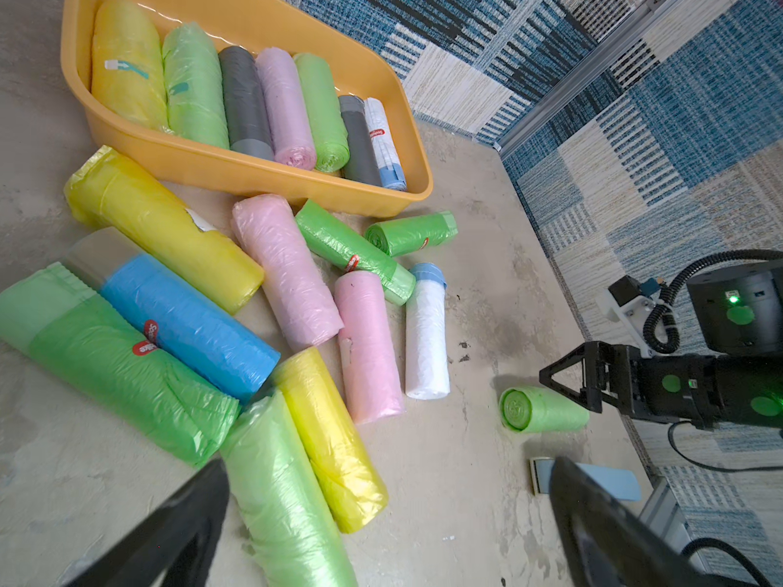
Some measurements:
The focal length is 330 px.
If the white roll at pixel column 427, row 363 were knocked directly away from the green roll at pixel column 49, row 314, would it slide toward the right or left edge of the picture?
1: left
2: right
2
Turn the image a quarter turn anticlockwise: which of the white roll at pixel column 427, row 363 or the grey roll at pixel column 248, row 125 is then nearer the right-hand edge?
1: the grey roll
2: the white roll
2
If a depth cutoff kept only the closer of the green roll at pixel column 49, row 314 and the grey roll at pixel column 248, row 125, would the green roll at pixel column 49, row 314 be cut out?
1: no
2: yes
1
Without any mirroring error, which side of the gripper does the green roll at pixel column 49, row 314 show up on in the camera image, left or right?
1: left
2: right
1
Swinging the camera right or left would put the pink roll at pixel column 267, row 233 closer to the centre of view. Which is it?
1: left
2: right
1
